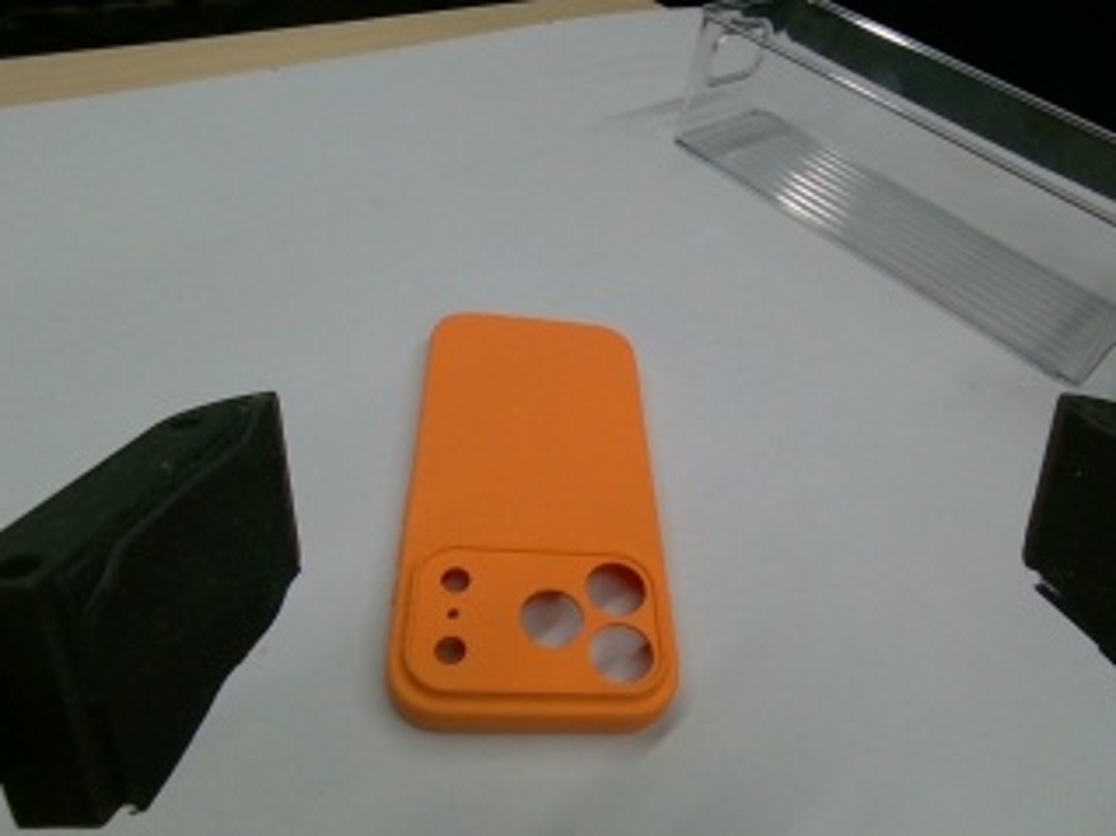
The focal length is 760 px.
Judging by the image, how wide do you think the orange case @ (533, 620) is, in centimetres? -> Looks like 7.3 centimetres.
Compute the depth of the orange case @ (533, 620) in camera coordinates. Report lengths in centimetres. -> The camera is 20.4 centimetres from the orange case @ (533, 620).
